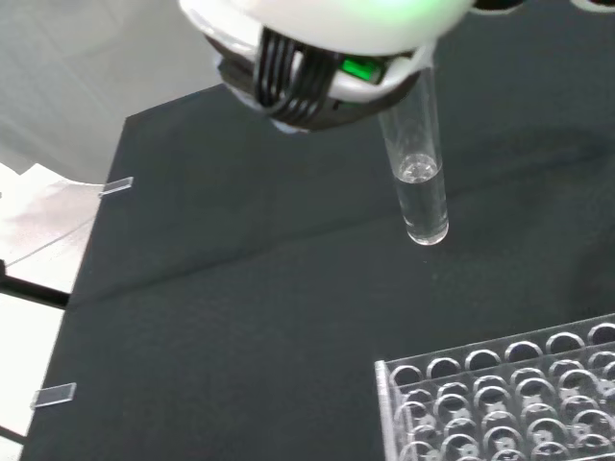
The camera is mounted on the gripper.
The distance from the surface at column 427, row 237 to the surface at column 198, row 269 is 237 millimeters.
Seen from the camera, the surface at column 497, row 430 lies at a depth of 387 millimeters.
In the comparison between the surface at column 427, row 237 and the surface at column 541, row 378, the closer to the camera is the surface at column 541, row 378.
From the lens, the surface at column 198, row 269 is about 597 millimeters away.
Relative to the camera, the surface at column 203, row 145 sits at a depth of 737 millimeters.
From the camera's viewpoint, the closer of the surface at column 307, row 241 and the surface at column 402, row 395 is the surface at column 402, row 395.
